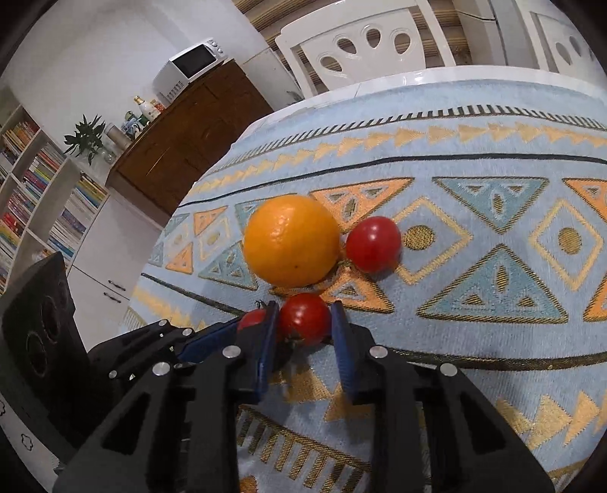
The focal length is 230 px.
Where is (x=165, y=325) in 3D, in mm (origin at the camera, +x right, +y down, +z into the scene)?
(-98, 53, 140)

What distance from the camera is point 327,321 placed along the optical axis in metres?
0.113

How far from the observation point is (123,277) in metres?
1.120

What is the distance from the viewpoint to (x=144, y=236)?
1231 millimetres

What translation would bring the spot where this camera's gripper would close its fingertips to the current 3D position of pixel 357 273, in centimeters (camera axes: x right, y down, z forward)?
(3.0, -2.3, 0.5)

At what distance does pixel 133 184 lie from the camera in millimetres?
863

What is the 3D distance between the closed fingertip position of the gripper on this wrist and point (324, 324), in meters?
0.019

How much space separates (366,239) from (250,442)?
5.50 inches

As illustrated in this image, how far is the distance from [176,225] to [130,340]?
0.243 meters

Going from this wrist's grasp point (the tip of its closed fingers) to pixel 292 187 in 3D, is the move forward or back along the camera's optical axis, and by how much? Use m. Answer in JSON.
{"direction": "forward", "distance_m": 0.080}

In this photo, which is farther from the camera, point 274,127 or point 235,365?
point 274,127

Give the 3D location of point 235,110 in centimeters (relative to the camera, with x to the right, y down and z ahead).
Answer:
(-44.5, -91.5, 128.1)

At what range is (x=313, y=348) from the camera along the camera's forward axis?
12.4 centimetres

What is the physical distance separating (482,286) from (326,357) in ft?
0.295

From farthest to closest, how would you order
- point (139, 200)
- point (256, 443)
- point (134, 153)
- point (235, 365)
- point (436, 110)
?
1. point (139, 200)
2. point (134, 153)
3. point (436, 110)
4. point (256, 443)
5. point (235, 365)

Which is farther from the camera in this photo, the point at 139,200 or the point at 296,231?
the point at 139,200

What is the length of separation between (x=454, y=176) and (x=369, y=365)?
0.126 metres

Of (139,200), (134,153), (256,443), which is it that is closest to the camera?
(256,443)

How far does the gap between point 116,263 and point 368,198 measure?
1496 millimetres

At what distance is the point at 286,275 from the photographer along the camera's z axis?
0.125m

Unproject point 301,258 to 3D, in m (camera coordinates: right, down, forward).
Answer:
(-0.001, 0.004, 0.120)

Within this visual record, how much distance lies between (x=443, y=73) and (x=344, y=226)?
29.8 cm

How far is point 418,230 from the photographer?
4.88 inches

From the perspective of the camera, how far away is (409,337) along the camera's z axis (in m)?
0.100

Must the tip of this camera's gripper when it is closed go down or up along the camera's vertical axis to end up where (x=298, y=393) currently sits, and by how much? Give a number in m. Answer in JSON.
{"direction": "down", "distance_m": 0.043}

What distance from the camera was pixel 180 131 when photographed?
101.7cm

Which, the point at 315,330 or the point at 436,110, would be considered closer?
the point at 315,330
